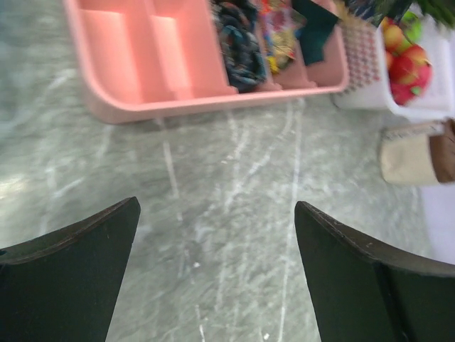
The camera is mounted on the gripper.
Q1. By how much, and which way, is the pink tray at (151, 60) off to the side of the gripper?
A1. left 6.3 centimeters

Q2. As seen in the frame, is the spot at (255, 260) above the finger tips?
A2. no

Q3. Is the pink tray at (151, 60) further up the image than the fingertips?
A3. yes

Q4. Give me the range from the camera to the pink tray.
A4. 24.5 centimeters

